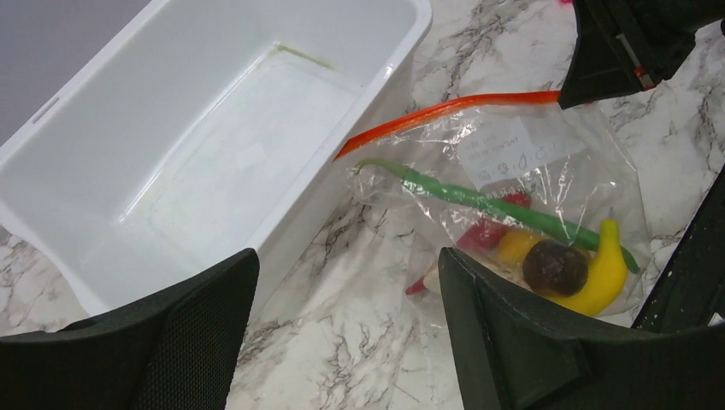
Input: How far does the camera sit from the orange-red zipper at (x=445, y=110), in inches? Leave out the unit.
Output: 13.9
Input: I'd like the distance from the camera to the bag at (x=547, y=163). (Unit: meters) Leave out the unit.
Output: 0.339
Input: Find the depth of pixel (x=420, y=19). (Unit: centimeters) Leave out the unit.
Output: 35.8
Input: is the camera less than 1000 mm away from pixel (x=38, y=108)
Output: Yes.
